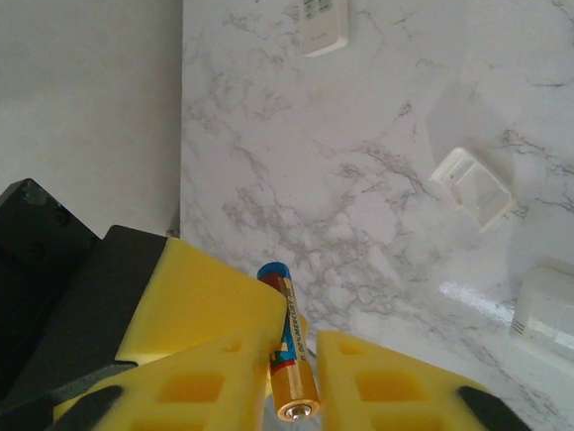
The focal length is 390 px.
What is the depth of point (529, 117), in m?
0.245
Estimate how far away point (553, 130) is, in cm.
23.5
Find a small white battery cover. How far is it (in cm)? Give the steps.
Pixel: (472, 188)
Opposite edges: (444, 158), (501, 215)
Size in pixels = sqrt((501 - 444)^2 + (215 - 158)^2) = 81 px
Real size ≈ 5.7 cm
Distance from the camera = focal length * real size / size in pixels = 390 * 5.7 / 81 = 27.4 cm
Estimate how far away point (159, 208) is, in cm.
75.3
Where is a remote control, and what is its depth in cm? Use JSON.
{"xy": [325, 7], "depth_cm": 35.5}
